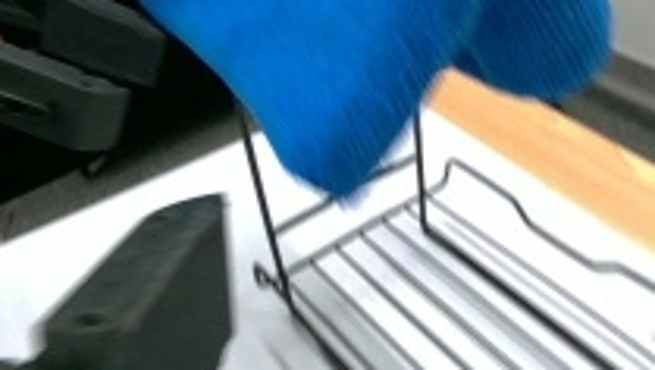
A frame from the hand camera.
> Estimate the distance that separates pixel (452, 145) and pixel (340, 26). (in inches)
about 14.7 in
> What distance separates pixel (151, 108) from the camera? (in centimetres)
about 160.9 cm
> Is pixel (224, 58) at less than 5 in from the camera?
no
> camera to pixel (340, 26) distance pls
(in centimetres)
about 16.2 cm
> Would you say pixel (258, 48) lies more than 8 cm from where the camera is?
yes
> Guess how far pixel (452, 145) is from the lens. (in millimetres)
about 522 mm
